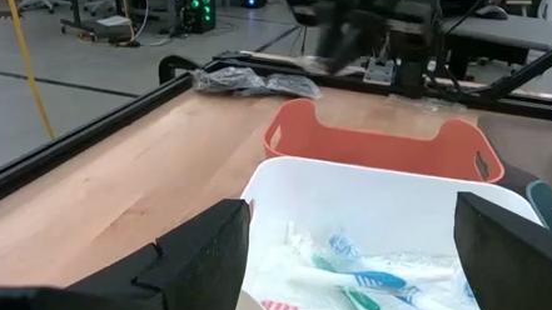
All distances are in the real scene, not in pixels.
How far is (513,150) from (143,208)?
18.43 inches

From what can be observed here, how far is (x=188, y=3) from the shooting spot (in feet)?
12.874

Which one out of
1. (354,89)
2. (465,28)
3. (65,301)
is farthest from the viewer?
(465,28)

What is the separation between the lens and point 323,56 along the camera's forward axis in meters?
0.438

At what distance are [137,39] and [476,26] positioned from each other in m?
3.332

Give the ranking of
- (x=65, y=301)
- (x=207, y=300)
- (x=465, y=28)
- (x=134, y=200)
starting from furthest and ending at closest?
1. (x=465, y=28)
2. (x=134, y=200)
3. (x=207, y=300)
4. (x=65, y=301)

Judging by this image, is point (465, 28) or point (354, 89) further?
point (465, 28)

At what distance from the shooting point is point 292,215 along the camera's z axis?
1.104ft

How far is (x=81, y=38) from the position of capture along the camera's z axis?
12.668ft

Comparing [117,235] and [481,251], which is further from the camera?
[117,235]

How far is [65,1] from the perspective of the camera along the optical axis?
14.531ft

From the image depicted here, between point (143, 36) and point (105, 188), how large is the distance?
386.6cm

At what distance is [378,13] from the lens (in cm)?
42.2

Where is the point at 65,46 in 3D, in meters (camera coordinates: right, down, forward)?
(-1.777, -0.925, 3.564)

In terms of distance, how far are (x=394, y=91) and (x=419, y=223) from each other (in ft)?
1.406

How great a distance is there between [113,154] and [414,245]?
0.341 metres

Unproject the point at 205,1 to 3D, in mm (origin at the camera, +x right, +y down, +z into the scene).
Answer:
(-680, -1508, 3986)

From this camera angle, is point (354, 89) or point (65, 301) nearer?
point (65, 301)

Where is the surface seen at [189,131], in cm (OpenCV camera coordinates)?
(-11.0, -3.0, 53.6)

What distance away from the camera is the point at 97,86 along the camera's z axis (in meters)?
2.758

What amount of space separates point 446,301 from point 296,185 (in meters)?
0.138

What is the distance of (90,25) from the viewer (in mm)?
3685

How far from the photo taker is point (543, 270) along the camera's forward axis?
0.218 feet
